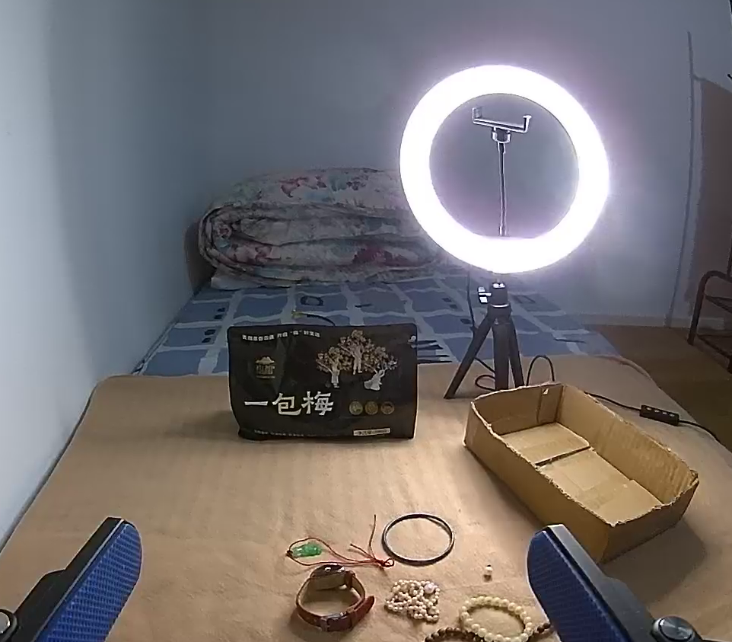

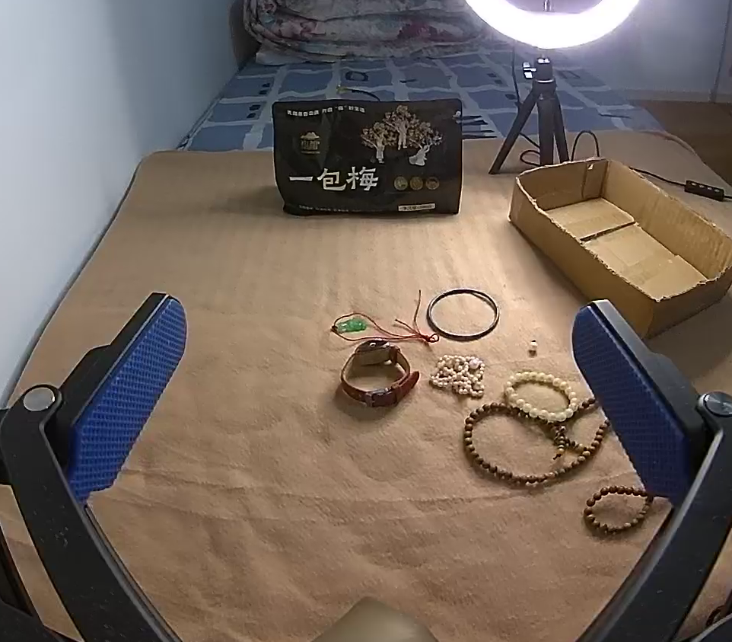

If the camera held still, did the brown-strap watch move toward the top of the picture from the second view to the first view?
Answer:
no
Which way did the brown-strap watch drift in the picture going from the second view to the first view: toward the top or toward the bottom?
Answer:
toward the bottom
